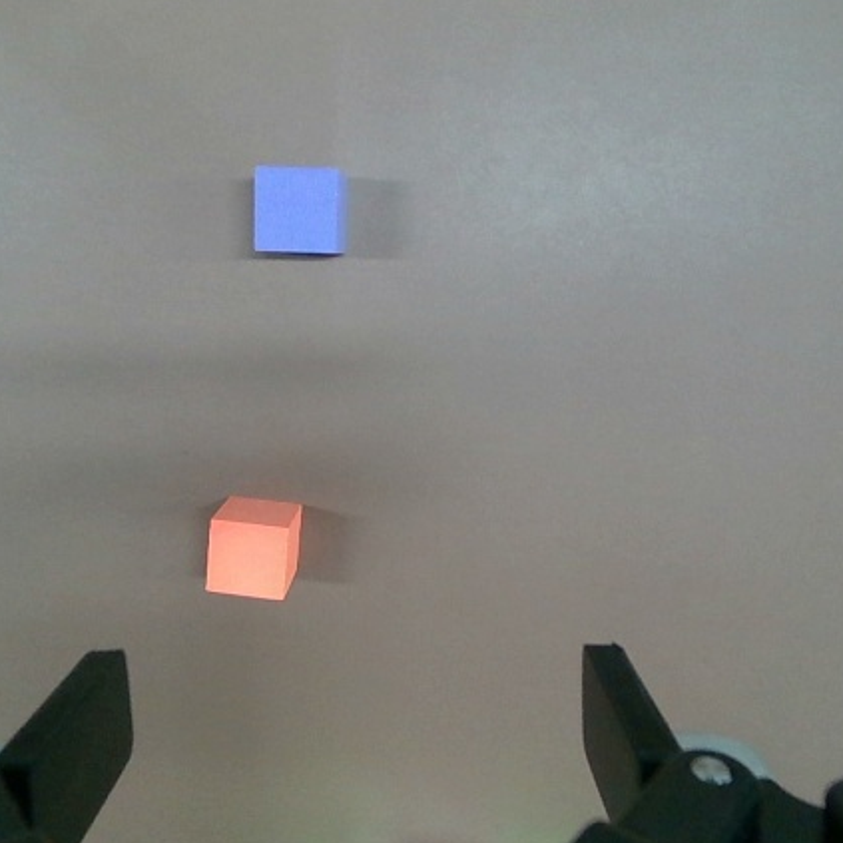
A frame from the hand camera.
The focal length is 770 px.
Q: In a coordinate system for this image where y increases upward, would the blue block at column 297, row 212 get a lower y value than the orange block at column 254, row 535?
(a) yes
(b) no
A: (b)
Q: If this picture were rotated 90 degrees clockwise, which of the orange block at column 254, row 535 or the blue block at column 297, row 212 would be further left?
(a) the orange block
(b) the blue block
A: (a)
